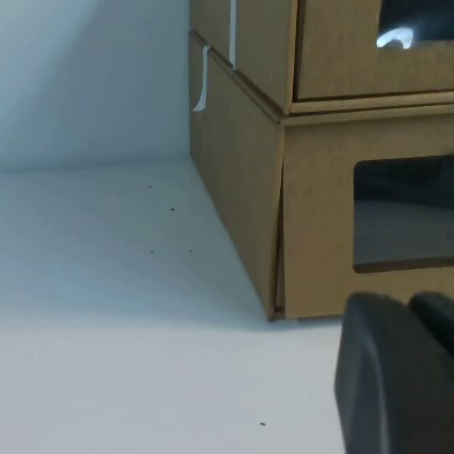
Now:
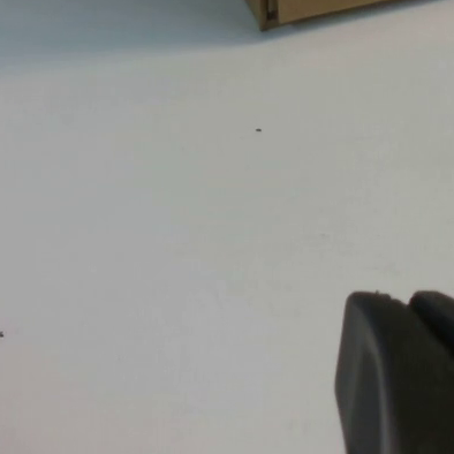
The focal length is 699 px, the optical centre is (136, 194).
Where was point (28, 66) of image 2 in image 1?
[49, 322]
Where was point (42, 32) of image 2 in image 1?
[66, 291]
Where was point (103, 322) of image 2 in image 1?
out of view
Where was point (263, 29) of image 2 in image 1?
[270, 320]
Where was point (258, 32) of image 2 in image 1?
[266, 322]
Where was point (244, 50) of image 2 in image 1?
[252, 337]
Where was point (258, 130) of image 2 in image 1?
[262, 423]
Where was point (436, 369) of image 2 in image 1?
on the gripper
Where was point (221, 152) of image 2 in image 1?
[226, 441]
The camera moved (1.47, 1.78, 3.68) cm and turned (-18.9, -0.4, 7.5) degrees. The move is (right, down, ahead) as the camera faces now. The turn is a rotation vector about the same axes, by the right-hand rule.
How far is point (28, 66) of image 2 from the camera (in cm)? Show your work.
Match in image 1: (49, 322)
Lens distortion: small
With the camera's turn undone = (49, 322) rotated by (18.9, 0.4, -7.5) degrees = (57, 100)
Parallax in y = 100 − 66 = 34 px
Pixels from centre = 100 − 194 = -94 px
Depth = (focal length × move down − pixels from centre × move ahead) / parallax = (699 × 1.78 − (-94) × 3.68) / 34 = (1244.22 − (-345.92)) / 34 = 1590.14 / 34 = 46.8 cm
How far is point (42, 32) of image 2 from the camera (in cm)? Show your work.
Match in image 1: (66, 291)
Lens distortion: small
With the camera's turn undone = (66, 291) rotated by (18.9, 0.4, -7.5) degrees = (69, 67)
Parallax in y = 67 − 32 = 35 px
Pixels from centre = 67 − 194 = -127 px
Depth = (focal length × move down − pixels from centre × move ahead) / parallax = (699 × 1.78 − (-127) × 3.68) / 35 = (1244.22 − (-467.36)) / 35 = 1711.58 / 35 = 48.9 cm
